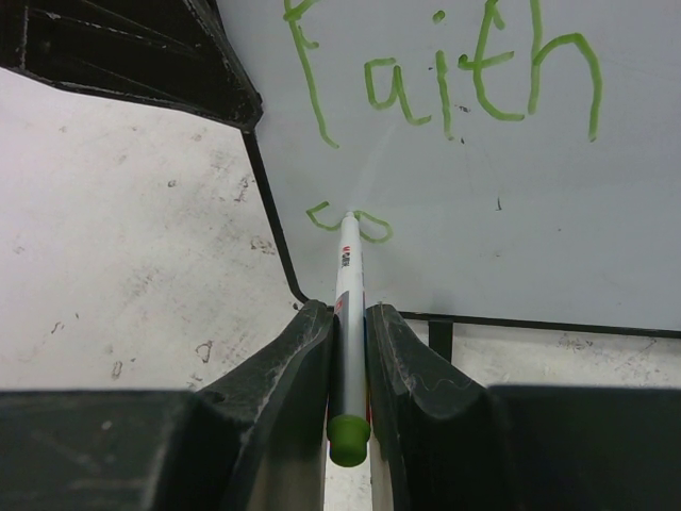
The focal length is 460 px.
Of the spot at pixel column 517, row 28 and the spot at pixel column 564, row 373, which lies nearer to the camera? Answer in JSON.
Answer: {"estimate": "spot at pixel column 517, row 28"}
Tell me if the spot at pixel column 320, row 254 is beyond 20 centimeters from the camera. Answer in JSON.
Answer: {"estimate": true}
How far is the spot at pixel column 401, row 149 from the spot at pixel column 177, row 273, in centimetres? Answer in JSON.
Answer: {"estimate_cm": 20.5}
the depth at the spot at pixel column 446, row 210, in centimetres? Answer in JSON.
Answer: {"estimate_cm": 20.0}
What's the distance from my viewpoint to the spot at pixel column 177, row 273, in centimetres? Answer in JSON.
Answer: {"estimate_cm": 32.4}
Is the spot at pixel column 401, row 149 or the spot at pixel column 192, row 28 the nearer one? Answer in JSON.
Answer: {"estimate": "spot at pixel column 192, row 28"}
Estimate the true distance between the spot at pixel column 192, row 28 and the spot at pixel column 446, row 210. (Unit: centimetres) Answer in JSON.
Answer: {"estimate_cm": 12.0}
